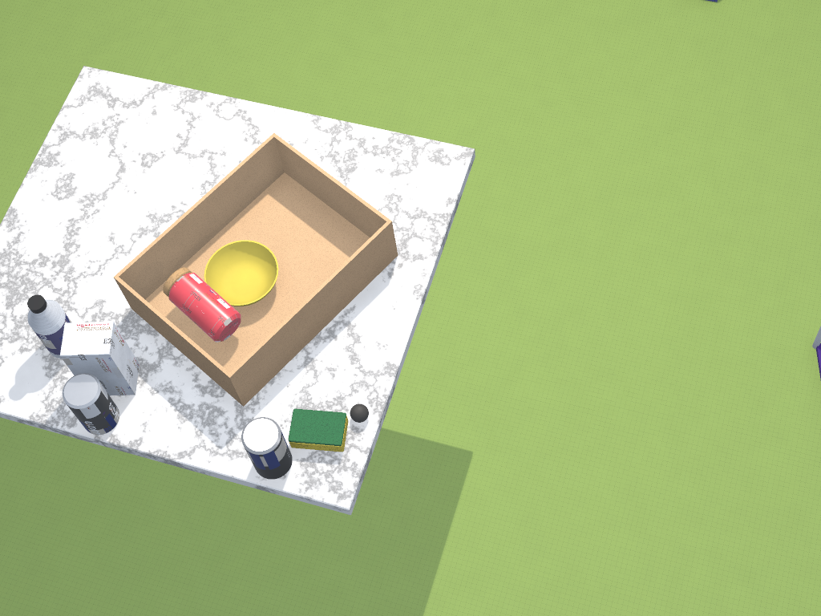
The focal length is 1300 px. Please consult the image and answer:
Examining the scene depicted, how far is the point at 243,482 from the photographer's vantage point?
222.4cm

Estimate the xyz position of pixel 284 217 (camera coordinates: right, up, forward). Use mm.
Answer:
(-239, 170, 2452)

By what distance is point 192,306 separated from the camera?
2.278 metres

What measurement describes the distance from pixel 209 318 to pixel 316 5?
1.766 meters

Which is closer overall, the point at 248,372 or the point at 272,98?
the point at 248,372

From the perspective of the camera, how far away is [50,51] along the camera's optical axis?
12.411ft

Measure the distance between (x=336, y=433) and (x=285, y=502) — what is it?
0.920 meters

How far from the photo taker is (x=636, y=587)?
114.60 inches

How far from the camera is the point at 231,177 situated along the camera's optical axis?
2370 mm

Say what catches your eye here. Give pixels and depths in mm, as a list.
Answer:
- bowl (242,272): 2398 mm
- box (100,355): 2164 mm

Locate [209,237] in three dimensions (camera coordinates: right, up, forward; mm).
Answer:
(-377, 132, 2435)

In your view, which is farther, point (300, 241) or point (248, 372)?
point (300, 241)

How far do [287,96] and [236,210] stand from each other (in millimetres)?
1256

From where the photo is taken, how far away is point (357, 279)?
232.4 centimetres

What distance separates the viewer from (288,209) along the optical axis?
2.460 metres

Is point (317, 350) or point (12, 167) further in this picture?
point (12, 167)

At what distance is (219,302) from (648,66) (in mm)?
1768

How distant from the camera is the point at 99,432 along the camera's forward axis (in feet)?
7.417
